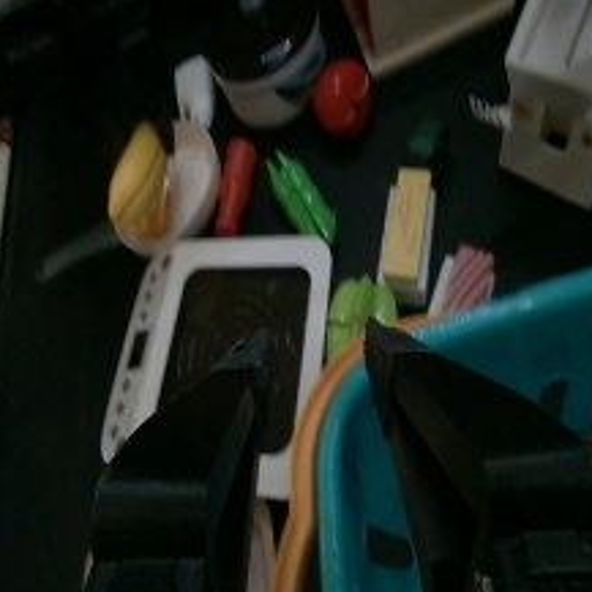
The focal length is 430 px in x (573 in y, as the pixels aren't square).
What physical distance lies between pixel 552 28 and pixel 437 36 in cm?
14.6

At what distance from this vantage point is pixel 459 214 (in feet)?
1.076

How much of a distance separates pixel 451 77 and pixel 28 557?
45.8cm

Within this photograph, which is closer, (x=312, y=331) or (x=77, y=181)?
(x=312, y=331)

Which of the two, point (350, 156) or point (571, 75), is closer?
point (571, 75)

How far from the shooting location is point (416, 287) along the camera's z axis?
299mm

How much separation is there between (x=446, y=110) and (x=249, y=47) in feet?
0.574

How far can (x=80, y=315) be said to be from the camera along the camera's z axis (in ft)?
1.314

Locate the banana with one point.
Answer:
[140, 181]

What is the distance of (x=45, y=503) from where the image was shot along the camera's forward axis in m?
0.339

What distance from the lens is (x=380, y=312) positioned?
0.949 ft

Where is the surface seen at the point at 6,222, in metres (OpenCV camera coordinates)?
(-0.326, -0.062, 0.480)

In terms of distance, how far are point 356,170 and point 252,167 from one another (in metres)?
0.092

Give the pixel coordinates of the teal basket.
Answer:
(536, 396)

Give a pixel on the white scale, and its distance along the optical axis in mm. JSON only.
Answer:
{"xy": [216, 328], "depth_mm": 334}

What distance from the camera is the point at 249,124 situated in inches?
16.29

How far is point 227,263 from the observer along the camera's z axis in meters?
0.352

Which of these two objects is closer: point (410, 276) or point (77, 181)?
point (410, 276)

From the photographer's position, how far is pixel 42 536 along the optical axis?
1.079 feet

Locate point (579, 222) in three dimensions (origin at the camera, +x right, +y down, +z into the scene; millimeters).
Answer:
(202, -39, 300)
